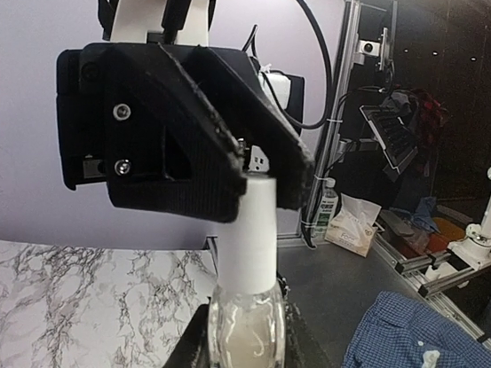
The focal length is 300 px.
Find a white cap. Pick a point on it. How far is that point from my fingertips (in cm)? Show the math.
Where the fingertips would meet: at (247, 316), depth ≈ 9.3 cm
White cap: at (245, 239), depth ≈ 7.3 cm
Ahead = object depth − fingertip depth = 7.3 − 9.3 = -2.0 cm
Right of the fingertips ≈ -0.1 cm
Down from the fingertips ≈ -3.3 cm
Distance = √(ahead² + right² + down²) = √((-2.0)² + (-0.1)² + (-3.3)²) = 3.9 cm
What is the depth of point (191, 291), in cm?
59.9
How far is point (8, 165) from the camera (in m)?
0.594
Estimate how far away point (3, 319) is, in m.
0.389
